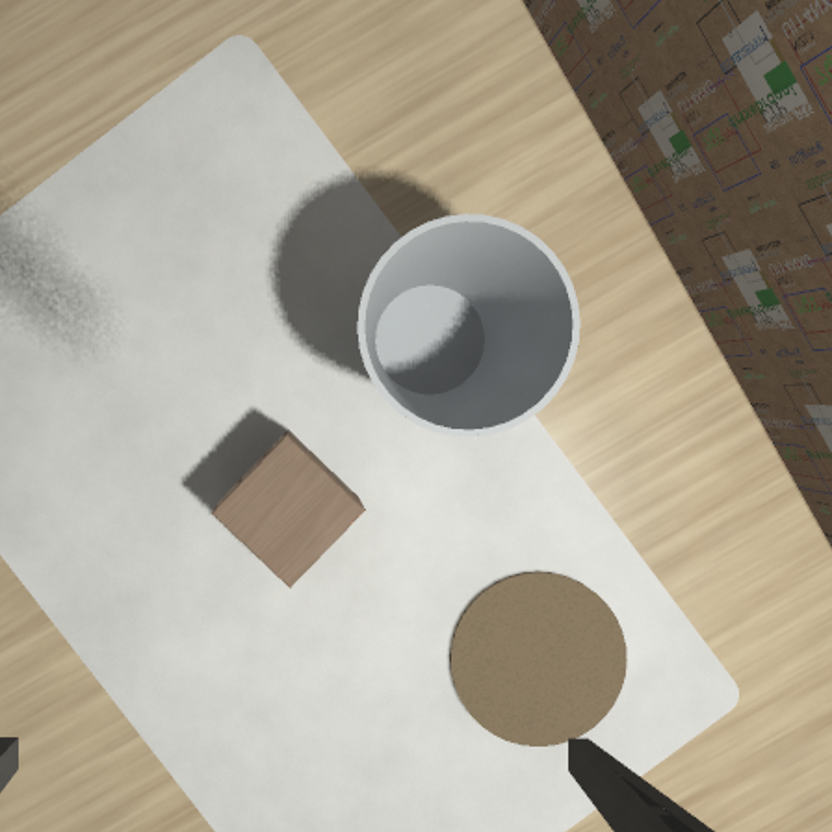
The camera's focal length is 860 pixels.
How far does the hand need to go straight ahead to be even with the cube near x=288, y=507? Around 10.6 inches to go.
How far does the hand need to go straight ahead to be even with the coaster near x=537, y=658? Around 12.6 inches to go.
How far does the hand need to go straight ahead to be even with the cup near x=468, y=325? Around 12.3 inches to go.
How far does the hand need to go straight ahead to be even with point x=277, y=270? Around 12.5 inches to go.
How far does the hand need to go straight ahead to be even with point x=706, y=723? Around 12.8 inches to go.
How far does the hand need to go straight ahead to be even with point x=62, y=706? Around 12.8 inches to go.
